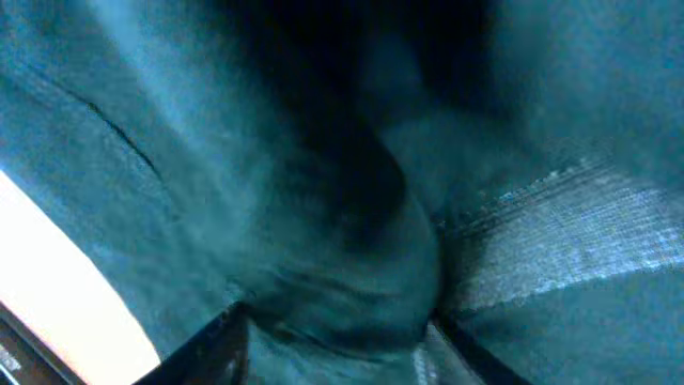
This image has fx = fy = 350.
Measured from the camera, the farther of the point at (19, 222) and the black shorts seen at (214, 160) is the point at (19, 222).
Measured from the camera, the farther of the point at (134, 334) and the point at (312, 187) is the point at (134, 334).
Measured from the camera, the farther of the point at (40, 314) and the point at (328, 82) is the point at (40, 314).
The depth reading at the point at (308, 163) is 9 centimetres.
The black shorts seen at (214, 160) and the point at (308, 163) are 3 centimetres apart.
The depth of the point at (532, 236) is 8 centimetres.
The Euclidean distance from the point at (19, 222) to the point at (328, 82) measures 26 centimetres.
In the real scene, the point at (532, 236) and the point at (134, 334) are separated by 20 centimetres, point to point.
